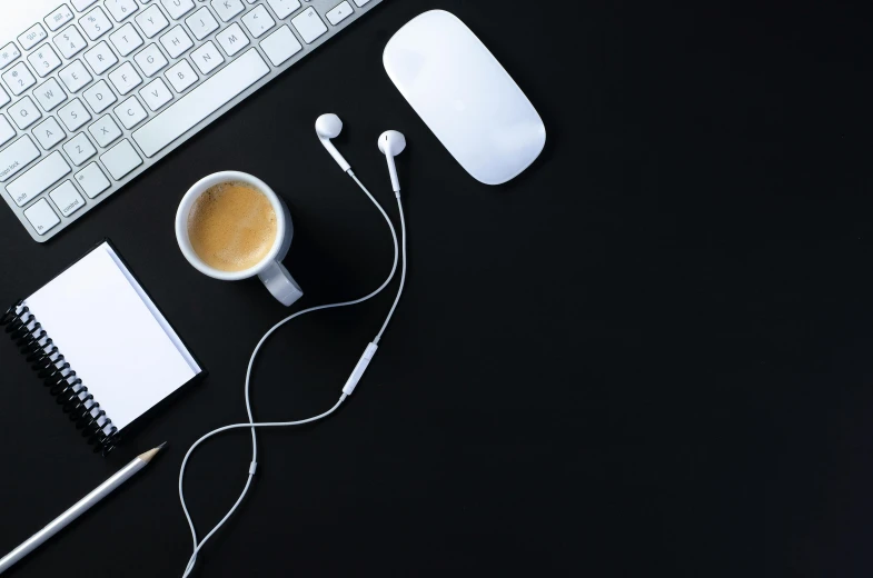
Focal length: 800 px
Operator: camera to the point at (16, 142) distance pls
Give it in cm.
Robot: 47.7 cm
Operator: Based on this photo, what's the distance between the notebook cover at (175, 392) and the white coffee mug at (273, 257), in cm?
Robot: 11.5 cm
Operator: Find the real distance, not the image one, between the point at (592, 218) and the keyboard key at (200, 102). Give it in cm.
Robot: 24.7 cm
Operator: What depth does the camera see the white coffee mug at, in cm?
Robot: 43.5 cm
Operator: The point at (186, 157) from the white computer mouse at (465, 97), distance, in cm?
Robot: 17.5 cm
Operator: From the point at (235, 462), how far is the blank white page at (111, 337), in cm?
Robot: 10.6 cm
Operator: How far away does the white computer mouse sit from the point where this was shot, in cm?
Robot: 46.5 cm
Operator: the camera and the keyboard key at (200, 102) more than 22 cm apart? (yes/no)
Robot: Yes
